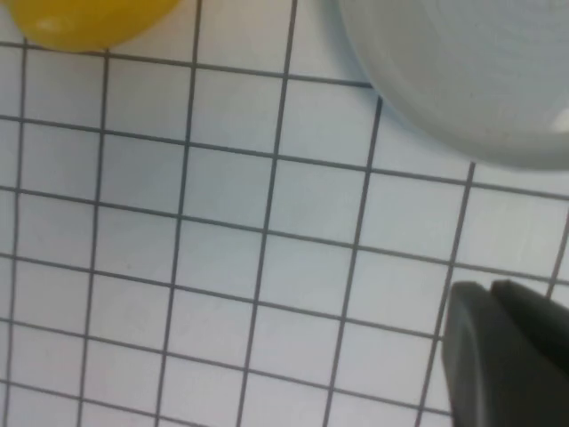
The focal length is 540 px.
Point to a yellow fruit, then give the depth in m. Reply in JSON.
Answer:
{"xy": [90, 21], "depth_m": 0.238}

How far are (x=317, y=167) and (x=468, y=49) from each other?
88 millimetres

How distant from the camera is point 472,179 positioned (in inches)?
10.27

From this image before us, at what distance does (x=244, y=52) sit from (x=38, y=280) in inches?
6.91

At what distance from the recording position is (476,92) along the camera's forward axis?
0.825ft

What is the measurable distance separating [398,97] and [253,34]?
79 mm

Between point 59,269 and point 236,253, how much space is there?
0.106 metres

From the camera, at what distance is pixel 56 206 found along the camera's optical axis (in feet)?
0.998

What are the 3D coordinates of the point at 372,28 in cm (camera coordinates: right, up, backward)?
(4.2, 9.2, -25.3)

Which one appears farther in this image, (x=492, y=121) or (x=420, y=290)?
(x=420, y=290)

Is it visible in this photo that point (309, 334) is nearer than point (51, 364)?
Yes

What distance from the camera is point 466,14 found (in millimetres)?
247

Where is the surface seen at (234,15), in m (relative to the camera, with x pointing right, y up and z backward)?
(-0.024, 0.104, -0.269)

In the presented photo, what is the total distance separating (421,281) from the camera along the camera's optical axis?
0.274 meters

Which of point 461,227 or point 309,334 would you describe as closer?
point 461,227

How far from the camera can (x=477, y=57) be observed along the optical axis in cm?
24.9

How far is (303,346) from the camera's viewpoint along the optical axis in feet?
0.957

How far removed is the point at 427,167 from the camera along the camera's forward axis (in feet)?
0.866
